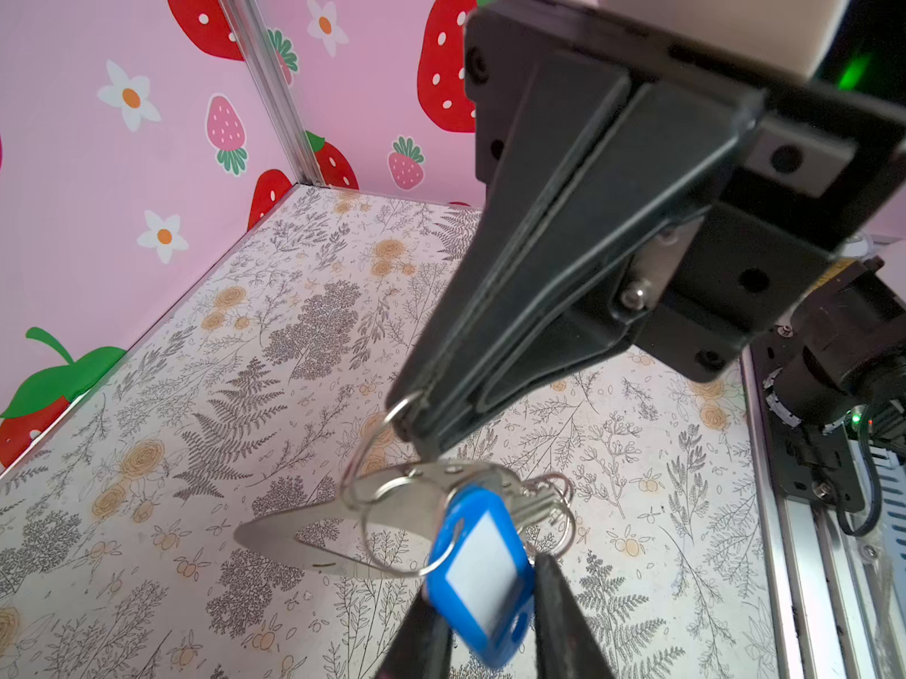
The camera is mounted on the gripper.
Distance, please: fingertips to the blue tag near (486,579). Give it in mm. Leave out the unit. 20
